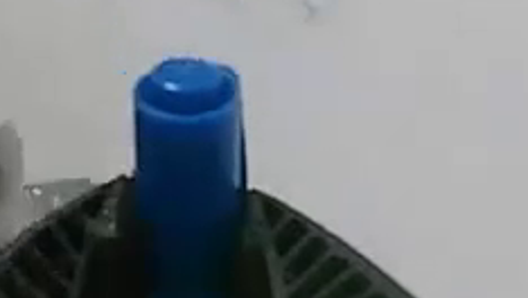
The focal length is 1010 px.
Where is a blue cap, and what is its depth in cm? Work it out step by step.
Pixel: (186, 98)
Edges: (141, 225), (238, 225)
Span in the image = 238 - 141 = 97 px
Real span ≈ 1.2 cm
Depth = focal length · real span / span in the image = 1010 · 1.2 / 97 = 12.5 cm
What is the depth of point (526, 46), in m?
0.547
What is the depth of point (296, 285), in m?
0.108
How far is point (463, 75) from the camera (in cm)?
57.5
